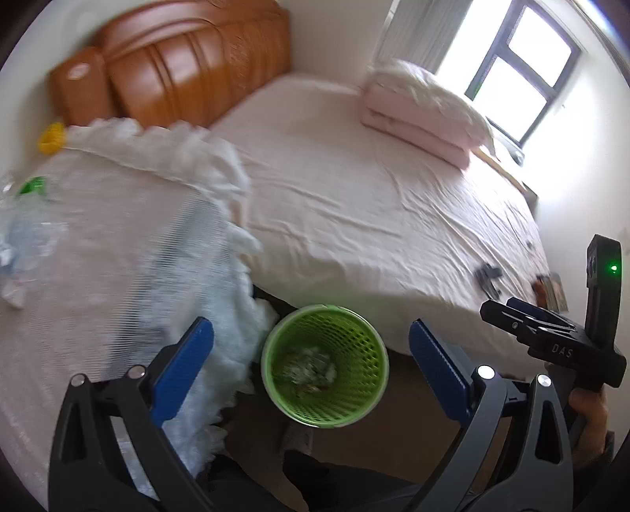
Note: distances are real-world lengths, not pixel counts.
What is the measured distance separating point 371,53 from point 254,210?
4.672 feet

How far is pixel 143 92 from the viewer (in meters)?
0.432

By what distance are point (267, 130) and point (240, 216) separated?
464mm

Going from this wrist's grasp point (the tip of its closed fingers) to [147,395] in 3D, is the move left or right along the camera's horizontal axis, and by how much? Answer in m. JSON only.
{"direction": "left", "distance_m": 0.058}

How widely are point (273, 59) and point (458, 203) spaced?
4.092 ft

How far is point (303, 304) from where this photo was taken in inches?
24.75

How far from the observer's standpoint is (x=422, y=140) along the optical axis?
1.018m

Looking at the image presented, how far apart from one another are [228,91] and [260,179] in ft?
1.683

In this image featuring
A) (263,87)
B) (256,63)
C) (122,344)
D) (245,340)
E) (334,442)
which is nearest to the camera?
(122,344)

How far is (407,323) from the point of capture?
0.643 metres

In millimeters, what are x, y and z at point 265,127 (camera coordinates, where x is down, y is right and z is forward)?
(-528, -182, 884)

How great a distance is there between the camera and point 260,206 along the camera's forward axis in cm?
66.5

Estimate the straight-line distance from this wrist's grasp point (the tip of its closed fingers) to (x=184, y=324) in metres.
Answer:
0.195

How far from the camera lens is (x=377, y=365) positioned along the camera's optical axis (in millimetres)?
500

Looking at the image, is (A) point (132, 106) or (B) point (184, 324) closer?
(B) point (184, 324)

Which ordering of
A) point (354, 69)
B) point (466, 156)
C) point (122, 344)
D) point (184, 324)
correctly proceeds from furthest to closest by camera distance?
point (354, 69) > point (466, 156) > point (184, 324) > point (122, 344)

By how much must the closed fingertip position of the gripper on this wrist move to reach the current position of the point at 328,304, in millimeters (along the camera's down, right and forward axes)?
(89, 47, 490)

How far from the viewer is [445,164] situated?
41.79 inches

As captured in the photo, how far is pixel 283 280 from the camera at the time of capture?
611 millimetres

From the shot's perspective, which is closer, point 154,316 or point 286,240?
point 154,316

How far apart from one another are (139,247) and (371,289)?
52.4 centimetres

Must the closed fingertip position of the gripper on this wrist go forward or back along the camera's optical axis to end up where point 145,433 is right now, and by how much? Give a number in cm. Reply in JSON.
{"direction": "back", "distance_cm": 8.9}

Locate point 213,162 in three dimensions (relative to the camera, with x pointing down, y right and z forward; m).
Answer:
(-0.124, -0.127, 0.284)

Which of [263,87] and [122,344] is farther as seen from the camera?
[263,87]

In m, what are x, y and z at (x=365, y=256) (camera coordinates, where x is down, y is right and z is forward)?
(0.000, 0.150, 0.645)

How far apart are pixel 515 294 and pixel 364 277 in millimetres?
711

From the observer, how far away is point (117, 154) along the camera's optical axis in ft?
0.878
